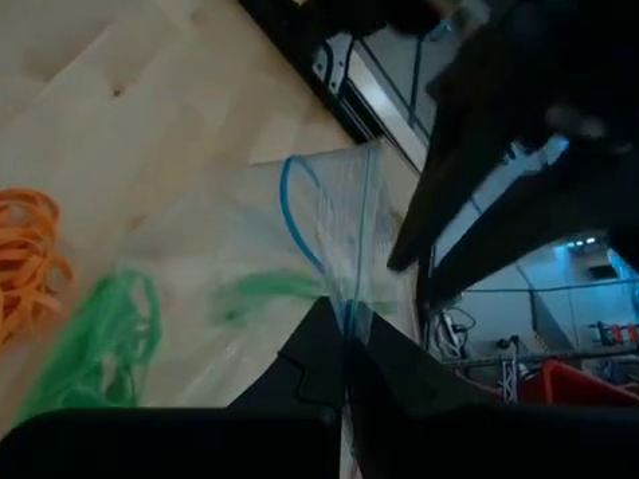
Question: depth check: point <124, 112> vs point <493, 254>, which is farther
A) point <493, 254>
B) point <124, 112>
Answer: B)

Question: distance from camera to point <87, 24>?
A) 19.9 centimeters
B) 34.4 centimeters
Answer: B)

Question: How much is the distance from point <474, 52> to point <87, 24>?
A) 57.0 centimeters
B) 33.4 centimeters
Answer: B)

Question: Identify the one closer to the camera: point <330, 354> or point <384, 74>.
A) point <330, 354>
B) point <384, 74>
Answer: A)

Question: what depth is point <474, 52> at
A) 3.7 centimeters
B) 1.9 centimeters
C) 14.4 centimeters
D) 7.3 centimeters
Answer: C)

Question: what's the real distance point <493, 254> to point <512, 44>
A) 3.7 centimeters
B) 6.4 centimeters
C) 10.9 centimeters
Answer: B)

